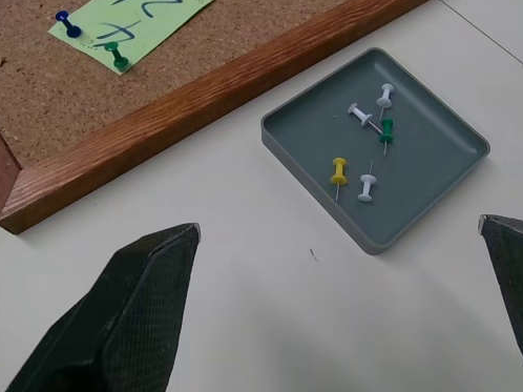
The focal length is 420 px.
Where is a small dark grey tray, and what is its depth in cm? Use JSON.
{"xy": [435, 150], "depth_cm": 22.4}
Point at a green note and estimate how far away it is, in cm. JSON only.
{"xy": [138, 12], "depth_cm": 23.1}
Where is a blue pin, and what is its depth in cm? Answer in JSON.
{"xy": [72, 32], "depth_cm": 21.7}
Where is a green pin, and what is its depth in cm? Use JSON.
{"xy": [112, 47], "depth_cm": 20.0}
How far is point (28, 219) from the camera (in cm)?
18.1
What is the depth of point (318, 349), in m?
0.178
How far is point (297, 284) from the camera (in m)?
0.190
